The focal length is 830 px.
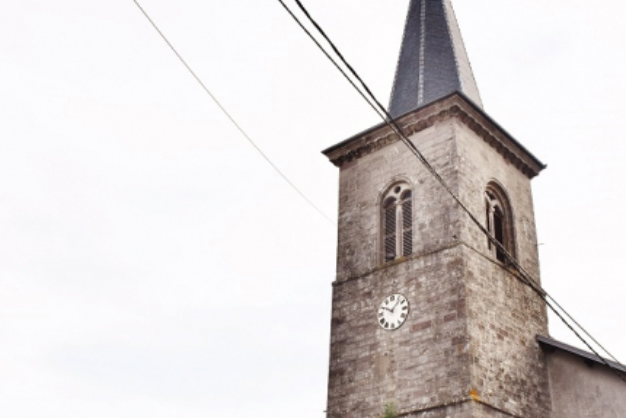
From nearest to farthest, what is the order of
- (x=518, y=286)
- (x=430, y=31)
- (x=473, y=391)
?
(x=473, y=391) → (x=518, y=286) → (x=430, y=31)

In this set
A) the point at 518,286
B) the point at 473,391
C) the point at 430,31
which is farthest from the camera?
the point at 430,31

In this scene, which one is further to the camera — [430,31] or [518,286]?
[430,31]

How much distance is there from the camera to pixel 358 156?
71.6 feet

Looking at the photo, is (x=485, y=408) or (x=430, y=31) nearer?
(x=485, y=408)

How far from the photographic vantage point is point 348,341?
19.2 meters

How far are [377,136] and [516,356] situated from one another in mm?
6614

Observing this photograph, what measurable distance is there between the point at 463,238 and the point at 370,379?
3765mm

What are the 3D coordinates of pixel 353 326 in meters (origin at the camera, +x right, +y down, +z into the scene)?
(0.95, 2.77, 19.36)

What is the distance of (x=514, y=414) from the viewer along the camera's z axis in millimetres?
17217

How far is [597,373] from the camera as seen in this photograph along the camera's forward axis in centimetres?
1785

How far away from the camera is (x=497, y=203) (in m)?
20.8

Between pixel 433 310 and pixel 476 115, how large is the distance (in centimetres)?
531

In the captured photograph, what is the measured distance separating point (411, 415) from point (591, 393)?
4.11 metres

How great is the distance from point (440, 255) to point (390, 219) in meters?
2.38

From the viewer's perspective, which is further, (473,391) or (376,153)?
(376,153)

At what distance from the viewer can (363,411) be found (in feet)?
59.2

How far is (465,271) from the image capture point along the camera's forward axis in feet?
58.3

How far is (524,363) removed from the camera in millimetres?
18522

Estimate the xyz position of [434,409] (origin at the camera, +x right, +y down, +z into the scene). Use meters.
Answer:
(2.50, 4.12, 16.78)

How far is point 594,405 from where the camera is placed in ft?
57.7

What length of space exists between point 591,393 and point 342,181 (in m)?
8.24

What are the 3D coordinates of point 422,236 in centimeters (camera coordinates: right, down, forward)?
(255, 64, 1910)
